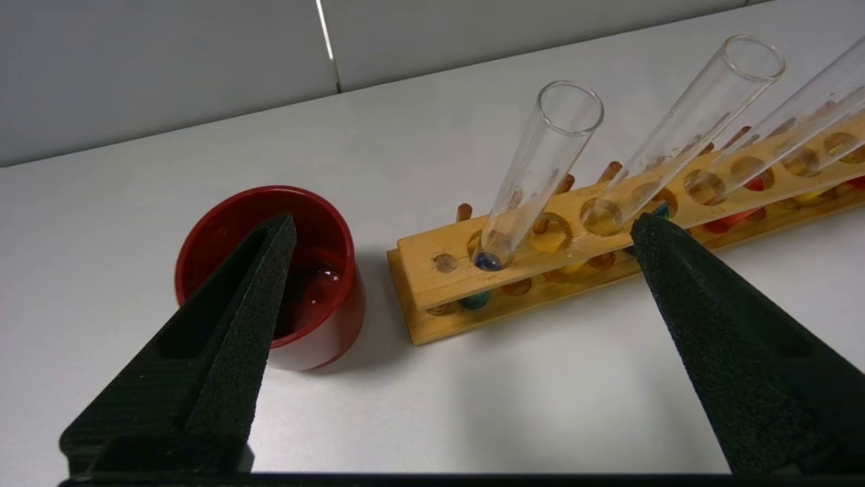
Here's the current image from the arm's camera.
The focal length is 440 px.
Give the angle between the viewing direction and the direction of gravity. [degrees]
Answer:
25
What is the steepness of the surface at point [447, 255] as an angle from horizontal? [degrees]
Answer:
3
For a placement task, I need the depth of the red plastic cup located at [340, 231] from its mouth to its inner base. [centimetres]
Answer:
8.6
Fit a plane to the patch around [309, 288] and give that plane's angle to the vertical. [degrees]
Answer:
81
